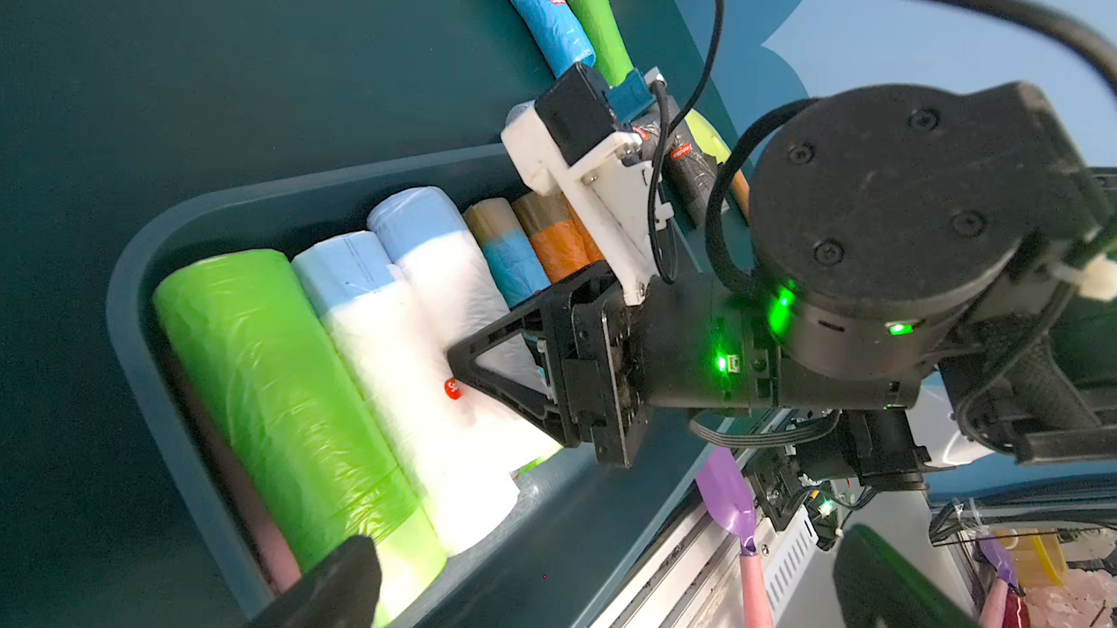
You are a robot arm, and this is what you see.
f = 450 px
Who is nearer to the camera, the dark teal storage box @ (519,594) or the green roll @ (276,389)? Comparing the dark teal storage box @ (519,594) and the green roll @ (276,389), the smaller distance from the camera belongs to the green roll.
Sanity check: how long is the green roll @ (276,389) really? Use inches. A ruler laid along the green roll @ (276,389) would read about 5.6 in.
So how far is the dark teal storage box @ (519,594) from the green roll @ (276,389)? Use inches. Going straight from the dark teal storage box @ (519,594) to the green roll @ (276,389) covers 6.8 in.
